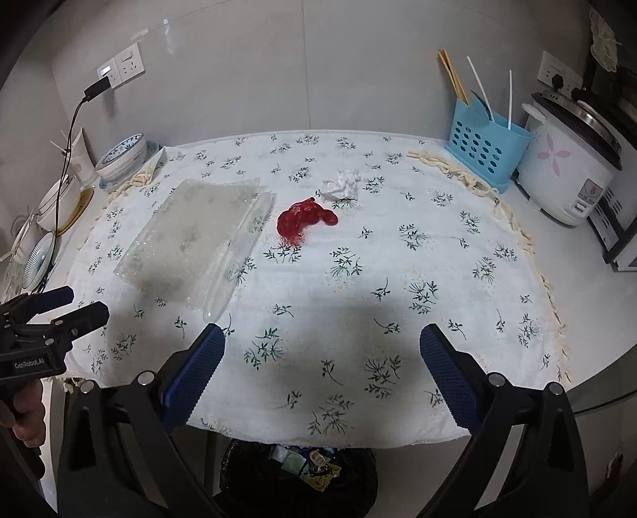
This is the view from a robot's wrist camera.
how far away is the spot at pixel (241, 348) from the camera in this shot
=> 0.232 m
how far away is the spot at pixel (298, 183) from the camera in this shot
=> 0.380 m
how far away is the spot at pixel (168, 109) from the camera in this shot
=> 0.419 m
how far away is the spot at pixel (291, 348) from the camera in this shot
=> 0.234 m
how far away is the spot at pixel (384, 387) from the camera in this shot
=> 0.208 m
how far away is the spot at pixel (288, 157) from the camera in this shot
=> 0.428 m
